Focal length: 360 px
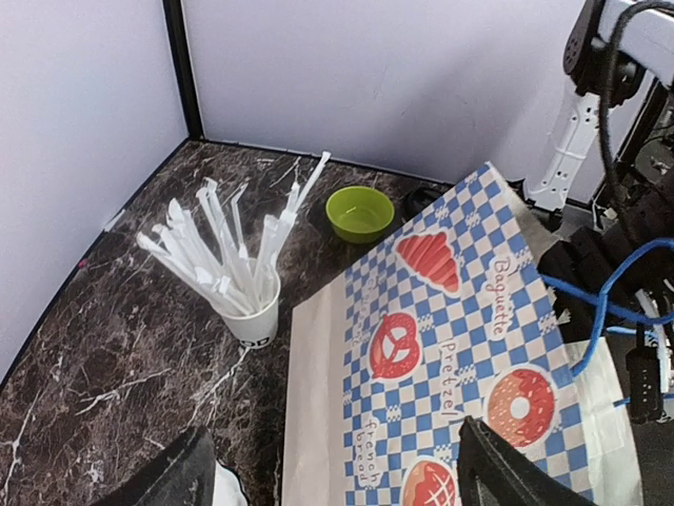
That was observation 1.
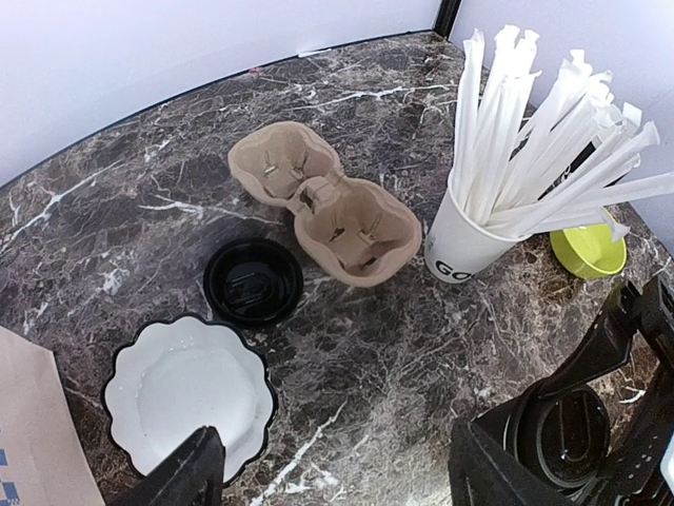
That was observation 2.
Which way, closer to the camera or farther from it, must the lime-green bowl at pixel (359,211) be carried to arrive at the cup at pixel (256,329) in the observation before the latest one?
Closer.
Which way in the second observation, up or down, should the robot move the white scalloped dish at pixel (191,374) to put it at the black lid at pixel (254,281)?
Up.
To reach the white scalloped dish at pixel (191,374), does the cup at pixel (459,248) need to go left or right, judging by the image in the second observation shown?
Left.
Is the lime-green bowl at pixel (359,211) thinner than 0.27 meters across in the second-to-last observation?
Yes.
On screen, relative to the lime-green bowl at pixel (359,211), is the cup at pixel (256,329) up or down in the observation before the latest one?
Down.
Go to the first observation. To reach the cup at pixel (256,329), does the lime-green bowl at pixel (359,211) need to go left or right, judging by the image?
Left.
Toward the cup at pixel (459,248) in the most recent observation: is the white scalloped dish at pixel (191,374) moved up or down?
Up.
